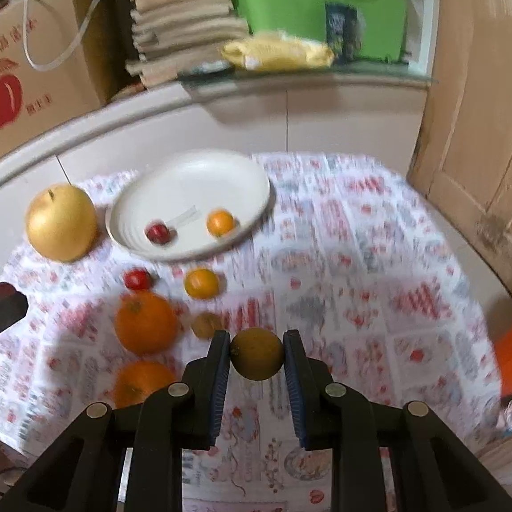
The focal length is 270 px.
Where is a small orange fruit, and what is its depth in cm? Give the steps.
Location: (220, 222)
Edges: (207, 228), (232, 215)
Span in pixels = sqrt((232 - 207)^2 + (228 - 215)^2) = 28 px
Actual span ≈ 2.7 cm
Depth = focal length * actual span / span in pixels = 270 * 2.7 / 28 = 26.0 cm
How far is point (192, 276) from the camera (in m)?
0.228
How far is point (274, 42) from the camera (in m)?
0.322
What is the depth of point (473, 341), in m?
0.180
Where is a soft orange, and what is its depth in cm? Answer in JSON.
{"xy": [146, 323], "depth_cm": 18.6}
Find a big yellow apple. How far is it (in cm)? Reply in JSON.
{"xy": [62, 222], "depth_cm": 23.3}
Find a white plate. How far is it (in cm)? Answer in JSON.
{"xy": [193, 184], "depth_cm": 34.0}
